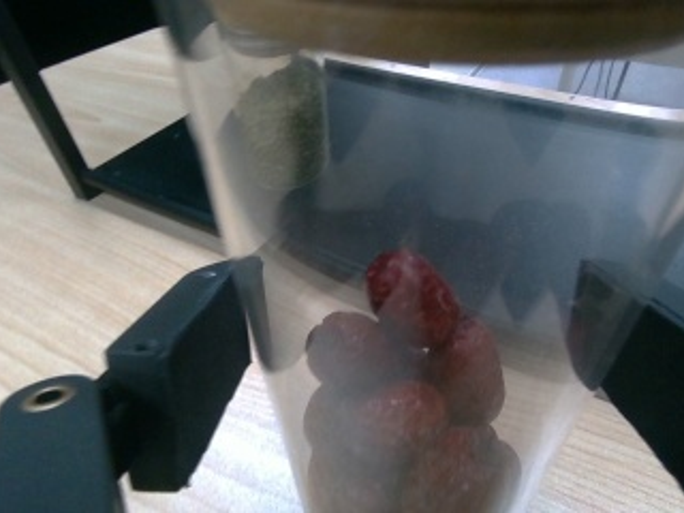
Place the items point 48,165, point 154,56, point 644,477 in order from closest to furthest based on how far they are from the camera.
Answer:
point 644,477
point 48,165
point 154,56

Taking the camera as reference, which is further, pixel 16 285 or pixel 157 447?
pixel 16 285

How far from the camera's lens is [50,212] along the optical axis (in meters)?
0.260

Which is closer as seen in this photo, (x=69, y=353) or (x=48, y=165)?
(x=69, y=353)

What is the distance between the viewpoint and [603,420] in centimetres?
15.3

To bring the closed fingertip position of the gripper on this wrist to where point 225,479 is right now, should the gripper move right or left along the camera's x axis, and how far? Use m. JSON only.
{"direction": "left", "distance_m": 0.053}

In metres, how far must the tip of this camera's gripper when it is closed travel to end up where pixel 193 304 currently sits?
0.053

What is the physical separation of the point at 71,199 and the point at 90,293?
0.083m

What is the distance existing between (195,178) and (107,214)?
49 millimetres

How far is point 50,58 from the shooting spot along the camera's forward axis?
2.228 ft

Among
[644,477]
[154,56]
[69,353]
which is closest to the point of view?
[644,477]

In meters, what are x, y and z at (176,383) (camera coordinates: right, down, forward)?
(-0.024, 0.018, 0.068)

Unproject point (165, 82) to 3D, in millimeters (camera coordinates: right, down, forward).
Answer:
(-143, -143, 390)

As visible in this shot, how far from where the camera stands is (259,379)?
17.3 cm

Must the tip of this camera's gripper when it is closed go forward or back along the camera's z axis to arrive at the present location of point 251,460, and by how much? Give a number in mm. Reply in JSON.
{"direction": "forward", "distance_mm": 40}

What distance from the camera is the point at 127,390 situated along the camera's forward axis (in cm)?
6.7

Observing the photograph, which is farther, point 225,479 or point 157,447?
point 225,479

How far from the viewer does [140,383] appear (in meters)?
0.067

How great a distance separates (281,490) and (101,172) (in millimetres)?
200

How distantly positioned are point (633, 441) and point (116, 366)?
0.519 ft

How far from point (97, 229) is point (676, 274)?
0.903ft

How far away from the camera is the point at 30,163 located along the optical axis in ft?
0.987

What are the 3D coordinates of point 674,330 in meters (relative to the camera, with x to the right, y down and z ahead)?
(0.051, 0.011, 0.067)

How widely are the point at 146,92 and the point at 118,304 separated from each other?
0.760 ft

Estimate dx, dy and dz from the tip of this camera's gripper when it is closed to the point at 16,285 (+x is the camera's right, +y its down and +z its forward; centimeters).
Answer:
(-16.3, 0.7, 10.7)

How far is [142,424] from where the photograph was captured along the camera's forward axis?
6.9 centimetres

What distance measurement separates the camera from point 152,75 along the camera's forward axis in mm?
401
